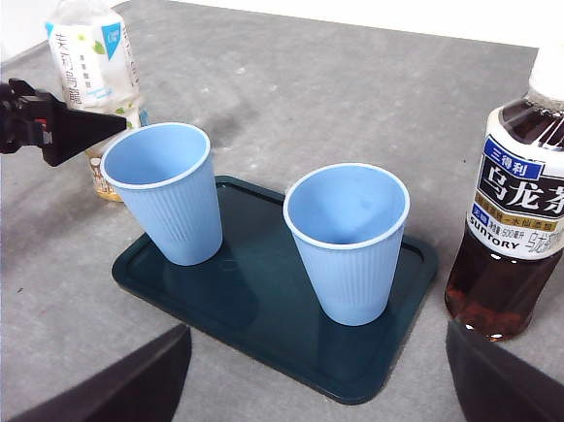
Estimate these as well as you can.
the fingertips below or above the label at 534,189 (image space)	below
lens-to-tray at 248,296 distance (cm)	37
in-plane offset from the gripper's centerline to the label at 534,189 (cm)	right by 11 / up by 1
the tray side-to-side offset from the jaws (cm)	left by 6
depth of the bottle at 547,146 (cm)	21
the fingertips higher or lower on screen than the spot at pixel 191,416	higher
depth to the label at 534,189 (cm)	22
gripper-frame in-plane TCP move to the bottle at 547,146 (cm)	right by 11 / up by 3
